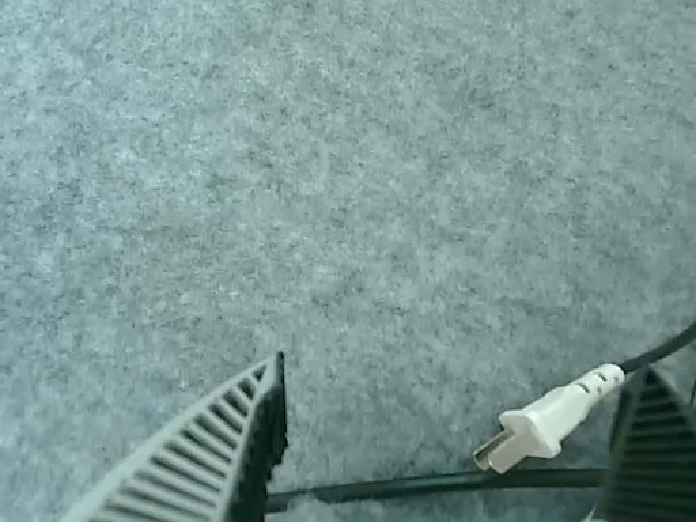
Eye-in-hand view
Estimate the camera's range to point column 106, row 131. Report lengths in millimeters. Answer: about 215 mm
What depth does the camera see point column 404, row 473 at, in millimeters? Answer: about 187 mm
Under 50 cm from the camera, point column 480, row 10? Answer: yes
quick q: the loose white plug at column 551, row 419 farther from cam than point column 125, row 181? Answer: no
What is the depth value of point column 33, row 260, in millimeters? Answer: about 194 mm
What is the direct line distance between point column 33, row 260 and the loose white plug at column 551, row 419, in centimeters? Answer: about 16.5 cm
